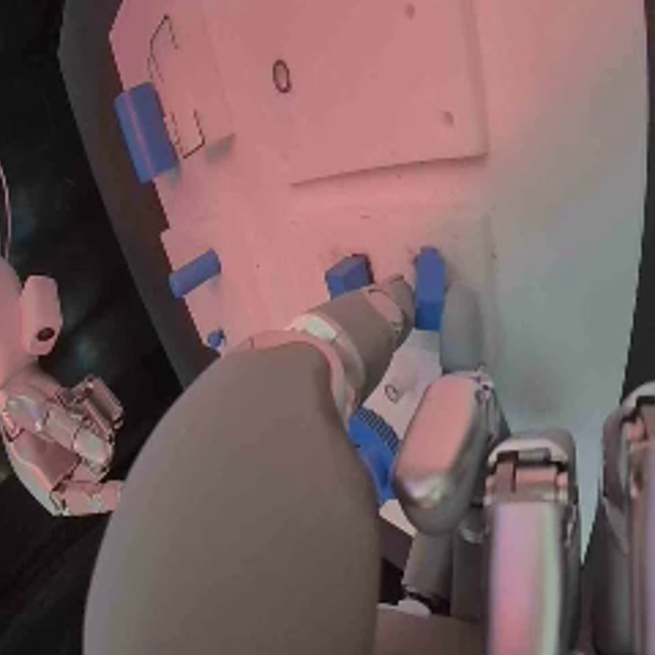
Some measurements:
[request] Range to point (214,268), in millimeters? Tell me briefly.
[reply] Maybe 275 millimeters.
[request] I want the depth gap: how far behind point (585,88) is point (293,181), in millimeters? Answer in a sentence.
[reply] Point (293,181) is 100 millimeters farther back.
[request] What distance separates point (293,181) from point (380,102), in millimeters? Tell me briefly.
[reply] Roughly 65 millimeters.
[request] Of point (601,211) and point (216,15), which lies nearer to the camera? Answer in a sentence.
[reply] Point (601,211) is in front.
